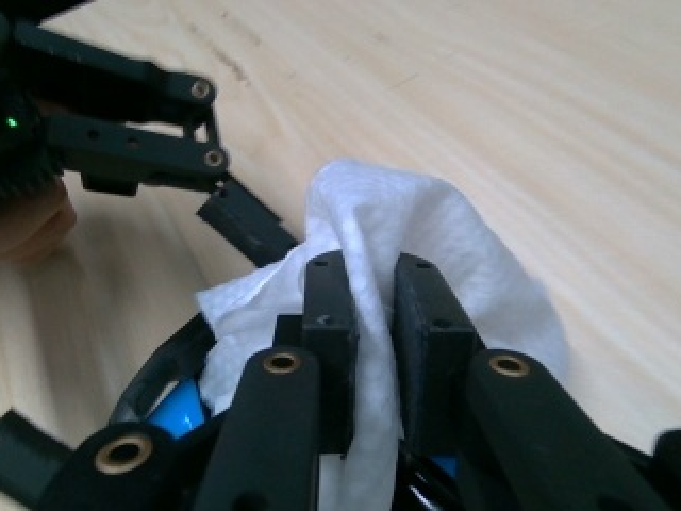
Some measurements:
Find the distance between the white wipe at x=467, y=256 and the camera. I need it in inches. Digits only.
4.2
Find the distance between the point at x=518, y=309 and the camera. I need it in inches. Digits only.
4.3
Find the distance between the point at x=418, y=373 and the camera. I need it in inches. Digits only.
2.9
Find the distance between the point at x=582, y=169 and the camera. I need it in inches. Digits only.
7.6
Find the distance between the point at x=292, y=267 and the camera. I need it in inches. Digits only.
3.9
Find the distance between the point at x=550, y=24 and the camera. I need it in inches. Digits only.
10.1
